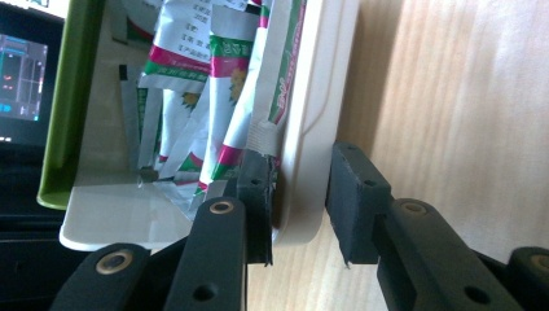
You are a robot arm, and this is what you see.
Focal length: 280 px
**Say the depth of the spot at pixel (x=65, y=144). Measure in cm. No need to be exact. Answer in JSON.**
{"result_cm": 13}

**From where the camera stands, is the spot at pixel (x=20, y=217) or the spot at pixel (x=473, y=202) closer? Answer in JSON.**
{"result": "spot at pixel (x=473, y=202)"}

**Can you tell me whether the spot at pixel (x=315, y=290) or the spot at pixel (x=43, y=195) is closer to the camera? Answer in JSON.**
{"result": "spot at pixel (x=43, y=195)"}

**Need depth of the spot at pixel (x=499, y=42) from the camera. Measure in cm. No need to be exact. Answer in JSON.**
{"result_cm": 10}

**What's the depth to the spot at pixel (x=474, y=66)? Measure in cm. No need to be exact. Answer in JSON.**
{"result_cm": 10}

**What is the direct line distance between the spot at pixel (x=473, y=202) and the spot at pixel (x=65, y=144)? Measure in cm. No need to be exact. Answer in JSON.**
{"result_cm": 18}

